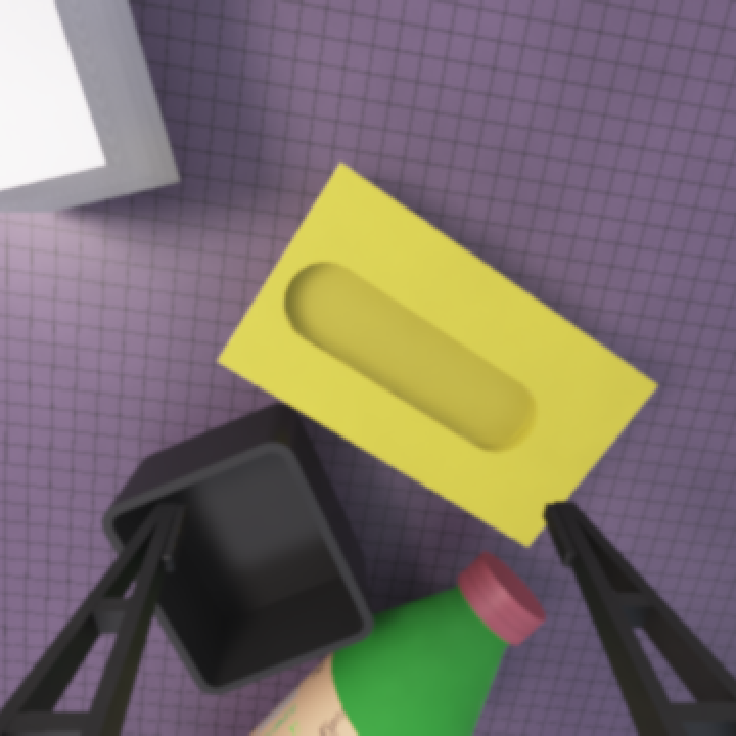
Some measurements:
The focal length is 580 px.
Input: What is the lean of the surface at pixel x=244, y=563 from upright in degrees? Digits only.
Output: 90
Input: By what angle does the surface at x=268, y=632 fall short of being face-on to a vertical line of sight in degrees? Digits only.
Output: 90
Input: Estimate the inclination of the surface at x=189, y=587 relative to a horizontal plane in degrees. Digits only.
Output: 90
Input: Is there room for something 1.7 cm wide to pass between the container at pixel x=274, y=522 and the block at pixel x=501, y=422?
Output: No.
